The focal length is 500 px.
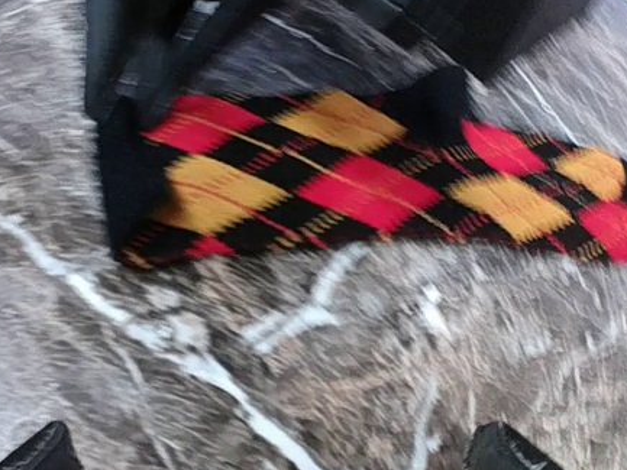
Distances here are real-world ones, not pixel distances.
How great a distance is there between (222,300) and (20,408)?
7.2 cm

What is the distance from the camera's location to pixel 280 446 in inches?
5.40

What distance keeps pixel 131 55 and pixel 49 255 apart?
7.2 centimetres

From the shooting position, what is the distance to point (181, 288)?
15.5 centimetres

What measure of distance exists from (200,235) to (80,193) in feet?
0.155

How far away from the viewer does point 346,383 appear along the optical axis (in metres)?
0.153

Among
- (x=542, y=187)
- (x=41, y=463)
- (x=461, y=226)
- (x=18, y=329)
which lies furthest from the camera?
(x=542, y=187)

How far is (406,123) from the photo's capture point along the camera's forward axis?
21.4 cm

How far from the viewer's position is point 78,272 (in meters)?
0.148

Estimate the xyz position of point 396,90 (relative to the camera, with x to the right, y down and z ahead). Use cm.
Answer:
(4.1, -7.0, 23.1)

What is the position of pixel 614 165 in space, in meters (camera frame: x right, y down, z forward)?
(0.166, -0.035, 0.237)

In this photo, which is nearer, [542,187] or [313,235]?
[313,235]

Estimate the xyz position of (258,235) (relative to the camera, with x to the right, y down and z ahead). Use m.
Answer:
(-0.019, 0.000, 0.169)

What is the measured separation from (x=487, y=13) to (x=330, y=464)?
8.97 inches

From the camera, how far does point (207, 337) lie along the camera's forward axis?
0.489 ft

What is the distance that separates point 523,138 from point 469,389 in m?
0.138

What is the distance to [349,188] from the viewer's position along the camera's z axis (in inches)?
7.37

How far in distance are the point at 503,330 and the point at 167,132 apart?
0.490 feet

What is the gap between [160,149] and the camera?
6.96 inches

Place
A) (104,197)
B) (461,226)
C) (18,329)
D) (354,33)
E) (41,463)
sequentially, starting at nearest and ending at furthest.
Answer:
(41,463) < (18,329) < (104,197) < (461,226) < (354,33)

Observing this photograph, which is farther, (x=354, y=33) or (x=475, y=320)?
(x=354, y=33)

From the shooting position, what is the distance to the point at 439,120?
0.216m

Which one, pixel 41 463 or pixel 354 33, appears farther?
pixel 354 33
